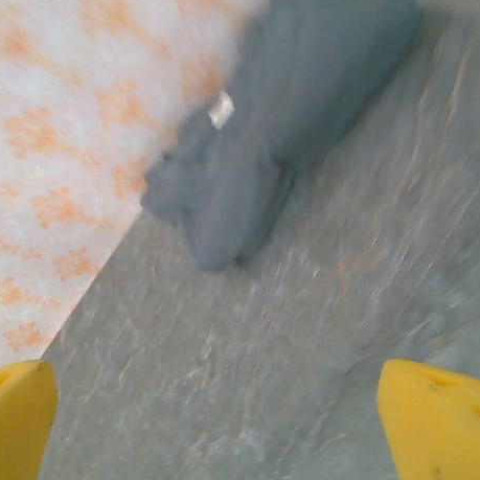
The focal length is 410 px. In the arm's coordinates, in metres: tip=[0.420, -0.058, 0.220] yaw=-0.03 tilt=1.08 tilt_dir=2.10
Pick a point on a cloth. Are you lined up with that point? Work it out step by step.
Cloth: at (328, 41)
Where the gripper would land if it went straight down: (474, 387)
Offset right in the image ≈ -0.031 m
Offset up in the image ≈ 0.245 m
Image right, in the arm's axes = (cos(yaw), sin(yaw)) = (cos(-0.03), sin(-0.03)) = (1.000, -0.030)
Image up, in the arm's axes = (-sin(yaw), cos(yaw)) = (0.030, 1.000)
Move = offset right × image right + offset up × image up = -0.031 × (1.000, -0.030) + 0.245 × (0.030, 1.000) = (-0.024, 0.246) m
Goal = tip + move = (0.420, -0.058) + (-0.024, 0.246) = (0.396, 0.188) m
Distance to move = √((-0.024)² + 0.246²) = 0.247 m
Lined up (within 0.02 m)? 0.247 ≥ 0.02, so no
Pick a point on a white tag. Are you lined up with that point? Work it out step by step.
White tag: at (222, 109)
Where the gripper would land if it went straight down: (474, 387)
Offset right in the image ≈ -0.152 m
Offset up in the image ≈ 0.253 m
Image right, in the arm's axes = (cos(yaw), sin(yaw)) = (cos(-0.03), sin(-0.03)) = (1.000, -0.030)
Image up, in the arm's axes = (-sin(yaw), cos(yaw)) = (0.030, 1.000)
Move = offset right × image right + offset up × image up = -0.152 × (1.000, -0.030) + 0.253 × (0.030, 1.000) = (-0.144, 0.258) m
Goal = tip + move = (0.420, -0.058) + (-0.144, 0.258) = (0.276, 0.200) m
Distance to move = √((-0.144)² + 0.258²) = 0.295 m
Lined up (within 0.02 m)? 0.295 ≥ 0.02, so no
